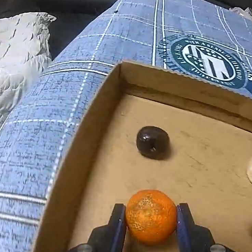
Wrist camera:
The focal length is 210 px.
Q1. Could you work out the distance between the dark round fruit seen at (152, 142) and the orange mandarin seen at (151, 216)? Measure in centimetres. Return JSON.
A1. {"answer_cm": 6.4}

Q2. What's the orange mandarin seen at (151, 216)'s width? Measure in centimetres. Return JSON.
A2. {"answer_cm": 2.7}

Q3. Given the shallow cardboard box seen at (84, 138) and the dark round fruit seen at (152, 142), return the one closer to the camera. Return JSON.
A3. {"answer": "shallow cardboard box"}

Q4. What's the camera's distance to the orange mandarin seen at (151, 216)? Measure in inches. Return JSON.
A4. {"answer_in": 4.0}

